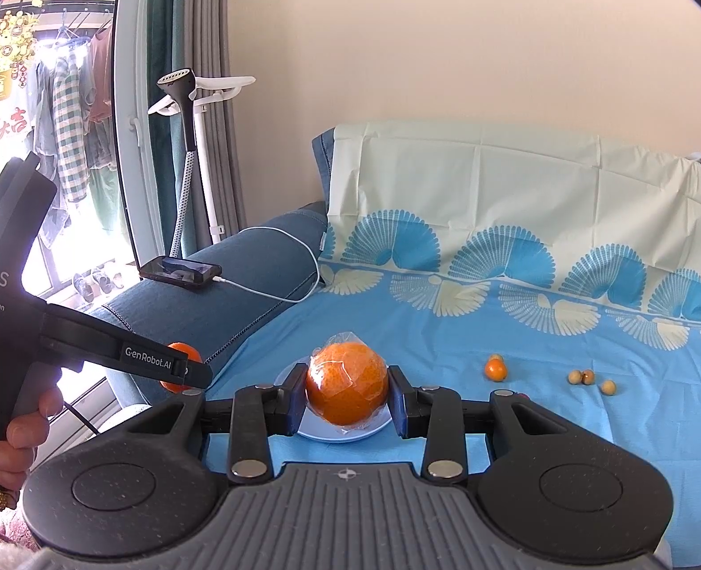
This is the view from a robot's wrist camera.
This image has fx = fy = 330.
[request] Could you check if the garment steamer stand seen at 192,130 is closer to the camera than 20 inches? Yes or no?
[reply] No.
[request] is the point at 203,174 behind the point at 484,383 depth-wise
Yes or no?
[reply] Yes.
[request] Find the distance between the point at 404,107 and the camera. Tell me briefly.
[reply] I'd say 34.2 inches.
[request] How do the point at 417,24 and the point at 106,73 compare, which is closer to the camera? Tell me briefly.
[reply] The point at 417,24 is the nearer one.
